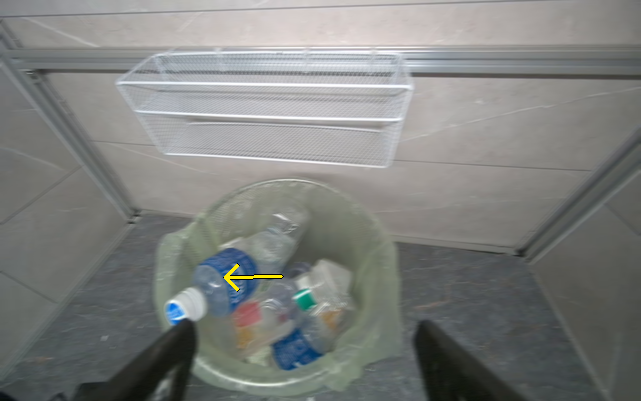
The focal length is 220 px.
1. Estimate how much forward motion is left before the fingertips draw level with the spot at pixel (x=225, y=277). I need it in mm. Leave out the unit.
119
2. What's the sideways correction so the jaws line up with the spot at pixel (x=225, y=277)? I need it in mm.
83 to the left
